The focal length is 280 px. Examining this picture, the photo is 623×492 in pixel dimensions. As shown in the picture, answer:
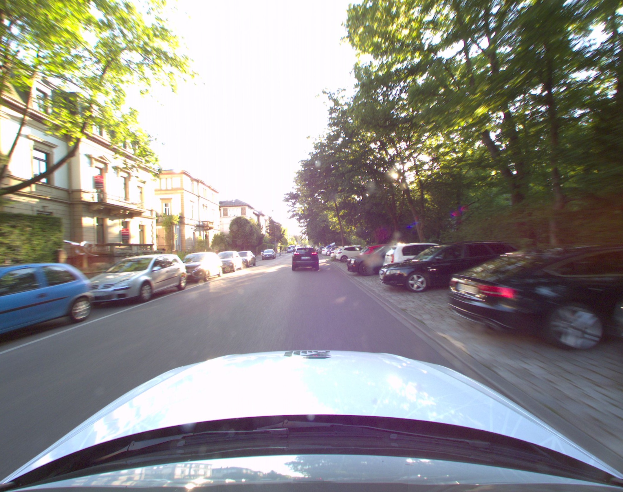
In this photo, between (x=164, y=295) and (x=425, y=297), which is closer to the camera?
(x=425, y=297)

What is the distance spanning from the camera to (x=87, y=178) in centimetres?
2050

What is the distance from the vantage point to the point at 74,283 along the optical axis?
6.19 m

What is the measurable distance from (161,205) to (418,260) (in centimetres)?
3880

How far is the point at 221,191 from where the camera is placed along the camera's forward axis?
54.0m

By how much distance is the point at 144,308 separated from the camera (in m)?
6.99

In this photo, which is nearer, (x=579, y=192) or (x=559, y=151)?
(x=559, y=151)

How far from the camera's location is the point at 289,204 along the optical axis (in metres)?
57.7

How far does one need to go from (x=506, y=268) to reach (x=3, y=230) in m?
15.6

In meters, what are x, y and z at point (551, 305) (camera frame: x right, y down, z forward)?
(3.24, 0.79, 3.90)

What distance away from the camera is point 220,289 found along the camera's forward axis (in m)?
9.71

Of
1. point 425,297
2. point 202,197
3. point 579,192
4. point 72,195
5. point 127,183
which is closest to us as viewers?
point 425,297

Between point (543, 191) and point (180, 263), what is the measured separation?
1512 centimetres

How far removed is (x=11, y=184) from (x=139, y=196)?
16.4 metres

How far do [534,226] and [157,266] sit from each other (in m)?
15.9

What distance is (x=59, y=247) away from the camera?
12.2 metres

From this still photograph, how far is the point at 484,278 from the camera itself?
423 centimetres

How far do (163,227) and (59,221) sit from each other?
2598cm

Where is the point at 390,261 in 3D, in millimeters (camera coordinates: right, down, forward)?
(2677, 520, 9632)

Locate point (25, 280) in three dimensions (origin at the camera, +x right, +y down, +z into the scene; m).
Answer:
(-5.75, 0.69, 5.49)

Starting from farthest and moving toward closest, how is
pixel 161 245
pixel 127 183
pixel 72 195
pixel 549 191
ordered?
pixel 161 245, pixel 127 183, pixel 72 195, pixel 549 191

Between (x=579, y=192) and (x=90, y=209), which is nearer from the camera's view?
(x=579, y=192)

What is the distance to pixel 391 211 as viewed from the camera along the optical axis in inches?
1005
